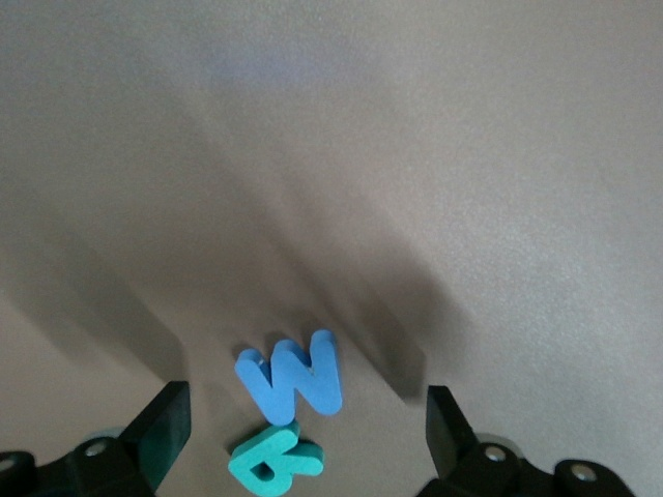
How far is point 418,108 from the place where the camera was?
127 mm

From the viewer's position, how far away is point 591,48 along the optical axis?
11.9 cm

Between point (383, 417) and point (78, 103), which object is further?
point (383, 417)

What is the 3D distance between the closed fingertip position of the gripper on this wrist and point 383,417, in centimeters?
3.0

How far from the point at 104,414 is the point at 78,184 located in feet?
0.32

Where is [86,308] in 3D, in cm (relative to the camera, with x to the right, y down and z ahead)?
(-9.5, 2.1, 15.3)

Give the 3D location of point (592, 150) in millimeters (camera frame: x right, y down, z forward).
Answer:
(82, -33, 128)

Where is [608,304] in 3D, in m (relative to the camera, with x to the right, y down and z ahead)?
(0.098, 0.019, 0.142)

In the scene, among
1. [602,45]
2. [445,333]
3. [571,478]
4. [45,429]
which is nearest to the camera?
[571,478]

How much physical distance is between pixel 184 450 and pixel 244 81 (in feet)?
0.49

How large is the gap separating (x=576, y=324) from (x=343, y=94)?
11.5 cm

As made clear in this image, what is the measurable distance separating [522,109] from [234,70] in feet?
0.30

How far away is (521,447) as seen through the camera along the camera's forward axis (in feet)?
0.53

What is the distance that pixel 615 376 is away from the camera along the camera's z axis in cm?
15.0

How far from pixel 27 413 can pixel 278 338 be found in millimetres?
115

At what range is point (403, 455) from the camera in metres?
0.17

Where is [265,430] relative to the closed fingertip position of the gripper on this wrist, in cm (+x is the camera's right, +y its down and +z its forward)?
(-1.8, 1.0, -0.1)

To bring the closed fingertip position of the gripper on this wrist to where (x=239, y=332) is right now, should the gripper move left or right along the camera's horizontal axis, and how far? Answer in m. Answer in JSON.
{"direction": "left", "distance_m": 0.026}

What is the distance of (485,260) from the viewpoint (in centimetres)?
14.0

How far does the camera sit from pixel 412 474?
16.7 cm

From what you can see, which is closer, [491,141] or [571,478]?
[571,478]

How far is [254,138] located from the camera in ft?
0.43

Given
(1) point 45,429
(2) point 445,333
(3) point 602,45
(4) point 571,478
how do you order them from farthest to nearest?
1. (1) point 45,429
2. (2) point 445,333
3. (3) point 602,45
4. (4) point 571,478

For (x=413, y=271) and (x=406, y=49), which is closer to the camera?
(x=406, y=49)

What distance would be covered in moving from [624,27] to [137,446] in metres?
0.19

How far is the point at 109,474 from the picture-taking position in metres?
0.10

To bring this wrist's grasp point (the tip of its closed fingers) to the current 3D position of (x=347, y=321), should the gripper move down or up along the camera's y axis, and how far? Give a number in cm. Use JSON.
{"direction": "up", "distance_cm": 3.7}
